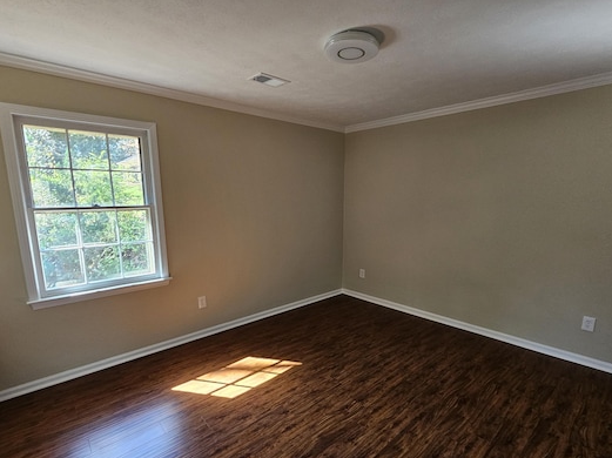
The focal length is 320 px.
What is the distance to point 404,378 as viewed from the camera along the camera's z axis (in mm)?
2503

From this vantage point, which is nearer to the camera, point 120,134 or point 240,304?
point 120,134

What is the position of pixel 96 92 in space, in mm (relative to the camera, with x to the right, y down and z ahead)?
(-1592, -1030, 2461)

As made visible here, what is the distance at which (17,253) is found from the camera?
217 centimetres

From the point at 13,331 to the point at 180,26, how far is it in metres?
2.34

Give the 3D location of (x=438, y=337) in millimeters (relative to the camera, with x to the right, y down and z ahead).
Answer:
(1373, 1136, 3240)

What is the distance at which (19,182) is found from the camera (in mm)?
2151

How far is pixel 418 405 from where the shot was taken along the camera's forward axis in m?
2.18

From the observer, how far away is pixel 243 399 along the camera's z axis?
87.4 inches

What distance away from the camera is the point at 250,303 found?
3611 millimetres

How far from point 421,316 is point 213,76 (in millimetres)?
3307

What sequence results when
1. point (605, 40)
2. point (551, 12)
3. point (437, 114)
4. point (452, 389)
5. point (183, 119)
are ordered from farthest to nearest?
point (437, 114) → point (183, 119) → point (452, 389) → point (605, 40) → point (551, 12)

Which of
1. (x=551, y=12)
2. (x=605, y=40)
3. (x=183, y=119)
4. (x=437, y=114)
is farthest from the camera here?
(x=437, y=114)

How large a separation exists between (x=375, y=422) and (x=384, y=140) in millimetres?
3127

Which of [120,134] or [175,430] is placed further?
[120,134]

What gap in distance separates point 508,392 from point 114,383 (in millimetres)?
3017

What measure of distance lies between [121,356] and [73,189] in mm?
1445

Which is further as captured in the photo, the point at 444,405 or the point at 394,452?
the point at 444,405

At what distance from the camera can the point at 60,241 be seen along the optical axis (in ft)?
7.77

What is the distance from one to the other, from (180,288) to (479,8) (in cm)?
296

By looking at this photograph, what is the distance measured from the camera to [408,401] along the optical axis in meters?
2.23

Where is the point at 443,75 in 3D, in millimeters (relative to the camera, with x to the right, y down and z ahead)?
(1028, -1137, 2478)

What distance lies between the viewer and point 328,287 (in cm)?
451
